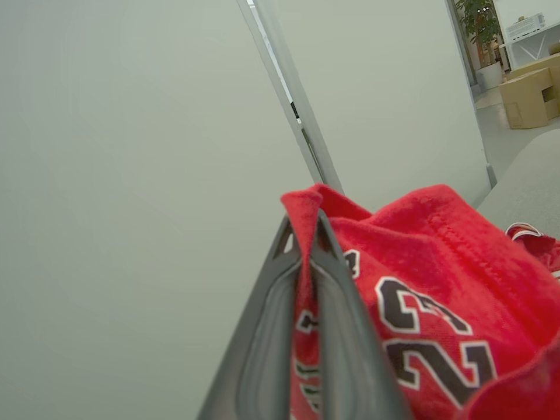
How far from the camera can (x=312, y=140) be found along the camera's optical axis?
2.564 feet

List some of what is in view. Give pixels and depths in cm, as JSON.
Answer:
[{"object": "floor", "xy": [497, 125], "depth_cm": 268.7}]

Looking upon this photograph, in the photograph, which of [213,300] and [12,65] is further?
[213,300]

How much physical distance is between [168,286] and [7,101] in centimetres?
40.3

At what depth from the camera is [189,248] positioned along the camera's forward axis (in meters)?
0.607

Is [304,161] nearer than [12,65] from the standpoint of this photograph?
No

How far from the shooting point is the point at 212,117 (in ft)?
2.053

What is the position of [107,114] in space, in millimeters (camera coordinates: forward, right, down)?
(518, -306, -171)

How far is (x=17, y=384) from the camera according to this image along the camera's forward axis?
0.456 meters

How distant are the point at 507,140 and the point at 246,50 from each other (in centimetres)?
253.3

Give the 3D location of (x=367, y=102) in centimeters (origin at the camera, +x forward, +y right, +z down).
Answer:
(89.2, 28.0, -34.2)

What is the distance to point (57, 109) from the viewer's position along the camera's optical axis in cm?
47.7

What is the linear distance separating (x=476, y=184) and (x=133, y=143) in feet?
4.561

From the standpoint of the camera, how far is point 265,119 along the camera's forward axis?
70.2 centimetres

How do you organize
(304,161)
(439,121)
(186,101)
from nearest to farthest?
(186,101), (304,161), (439,121)

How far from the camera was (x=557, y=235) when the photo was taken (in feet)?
1.667

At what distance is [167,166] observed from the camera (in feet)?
1.907

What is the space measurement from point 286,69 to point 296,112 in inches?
4.17
